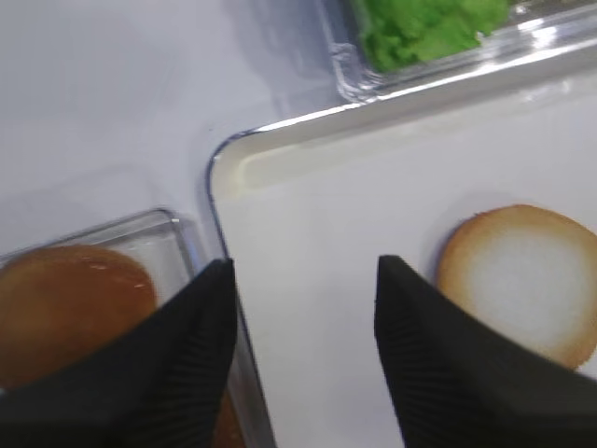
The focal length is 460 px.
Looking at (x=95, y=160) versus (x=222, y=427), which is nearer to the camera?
(x=222, y=427)

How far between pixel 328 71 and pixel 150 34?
11.4cm

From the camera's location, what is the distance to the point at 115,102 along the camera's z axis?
0.958 feet

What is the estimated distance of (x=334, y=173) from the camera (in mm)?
280

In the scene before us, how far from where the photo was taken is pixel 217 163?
10.36 inches

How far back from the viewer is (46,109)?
0.296m

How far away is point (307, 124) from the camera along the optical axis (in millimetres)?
260

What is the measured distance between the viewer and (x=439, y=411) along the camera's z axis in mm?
72

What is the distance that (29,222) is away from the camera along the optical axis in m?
0.298

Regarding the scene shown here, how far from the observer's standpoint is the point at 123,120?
292 mm

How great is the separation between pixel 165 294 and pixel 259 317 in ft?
0.213

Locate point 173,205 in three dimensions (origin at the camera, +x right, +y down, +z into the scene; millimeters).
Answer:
(-80, 2, 290)

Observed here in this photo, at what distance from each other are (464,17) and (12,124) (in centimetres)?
28.0

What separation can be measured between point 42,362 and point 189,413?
0.200m

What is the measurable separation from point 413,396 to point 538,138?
22.8cm

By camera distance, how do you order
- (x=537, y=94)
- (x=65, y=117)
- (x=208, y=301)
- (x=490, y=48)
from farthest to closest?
(x=65, y=117), (x=537, y=94), (x=490, y=48), (x=208, y=301)

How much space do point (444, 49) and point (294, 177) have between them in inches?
4.33

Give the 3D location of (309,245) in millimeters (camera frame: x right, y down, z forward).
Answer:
(6, 27, 283)

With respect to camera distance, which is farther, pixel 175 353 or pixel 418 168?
pixel 418 168

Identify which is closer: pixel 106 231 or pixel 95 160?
pixel 106 231

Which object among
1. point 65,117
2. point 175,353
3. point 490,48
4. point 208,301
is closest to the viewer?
point 175,353

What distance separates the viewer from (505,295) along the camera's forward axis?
26.7 centimetres

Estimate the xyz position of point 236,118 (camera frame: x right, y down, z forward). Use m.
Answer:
(-0.040, -0.053, 0.286)
